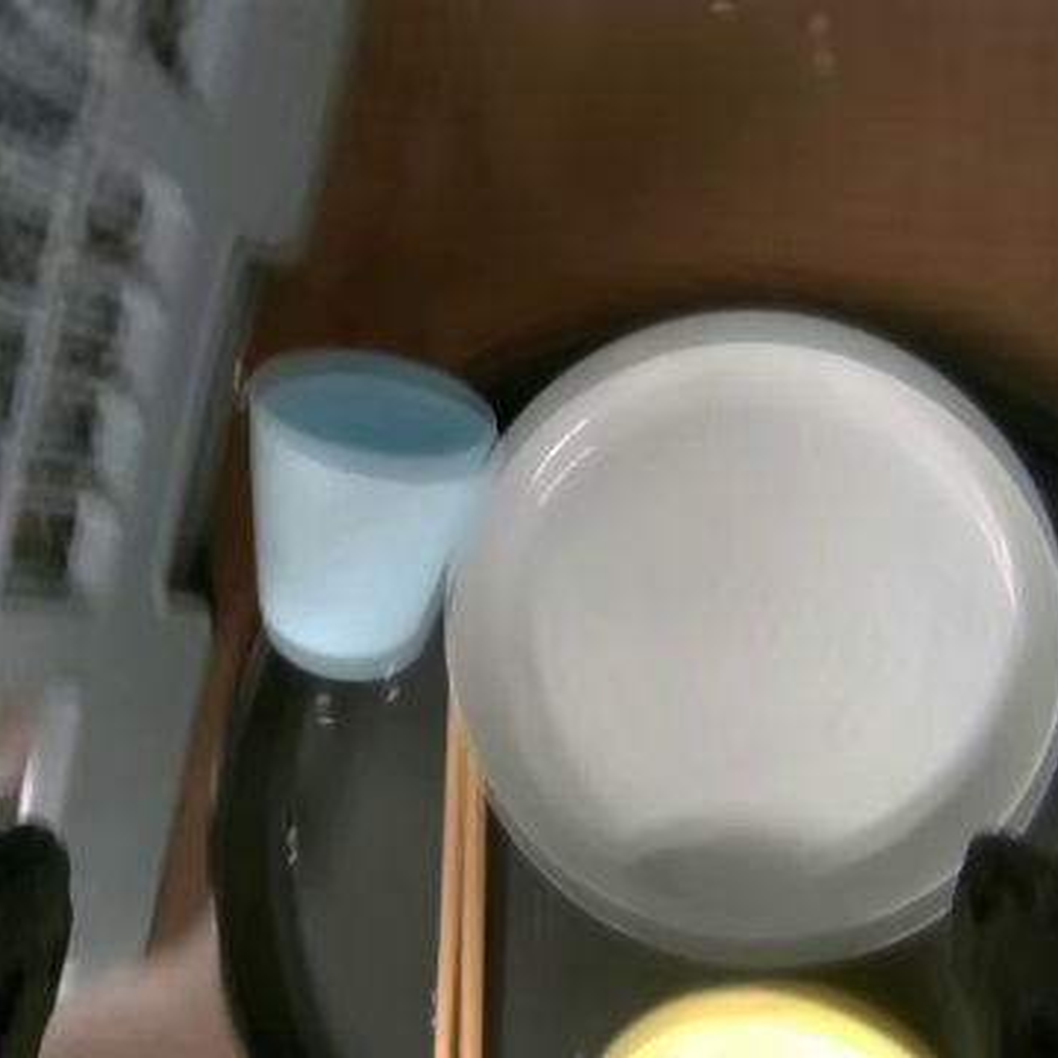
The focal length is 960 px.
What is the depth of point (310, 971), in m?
0.363
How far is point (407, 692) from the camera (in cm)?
35.5
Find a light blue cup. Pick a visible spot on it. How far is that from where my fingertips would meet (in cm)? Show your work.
Where the fingertips would meet: pixel (503, 877), depth ≈ 9.5 cm
Light blue cup: pixel (374, 430), depth ≈ 29.1 cm
Ahead = object depth - fingertip depth = 29.1 - 9.5 = 19.6 cm
Right of the fingertips ≈ -4.0 cm
Down from the fingertips ≈ -6.4 cm
Distance = √(ahead² + right² + down²) = √(19.6² + (-4.0)² + (-6.4)²) = 21.0 cm
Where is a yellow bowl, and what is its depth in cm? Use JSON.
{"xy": [753, 1018], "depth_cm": 26.1}
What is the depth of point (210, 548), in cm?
40.8
